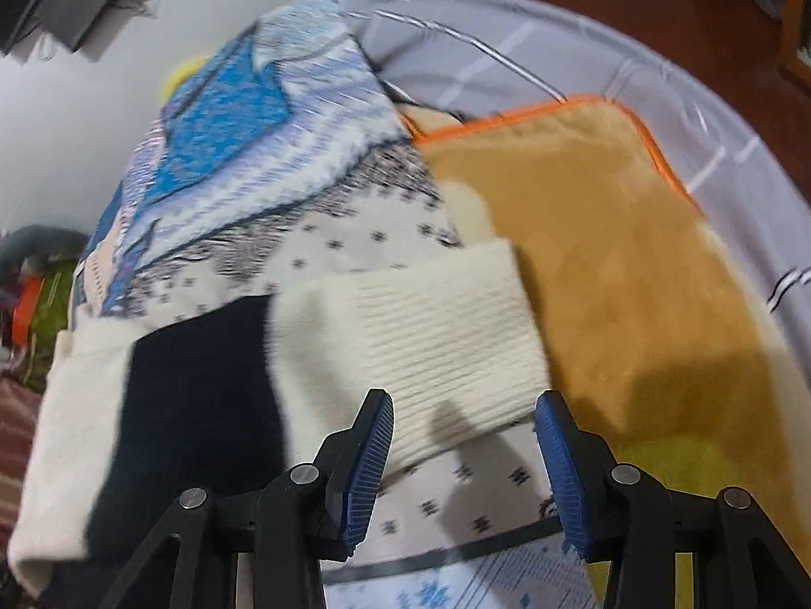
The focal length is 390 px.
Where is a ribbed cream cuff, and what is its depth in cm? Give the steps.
Pixel: (443, 332)
Endpoints: (385, 270), (426, 456)
Apparent span = √((426 − 385)² + (456 − 270)²) = 190 px
Actual span ≈ 7.9 cm
Distance from the camera = focal length × actual span ÷ apparent span = 390 × 7.9 ÷ 190 = 16.2 cm
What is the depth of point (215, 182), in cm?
27.1
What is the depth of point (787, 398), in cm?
10.0
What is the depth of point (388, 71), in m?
0.286
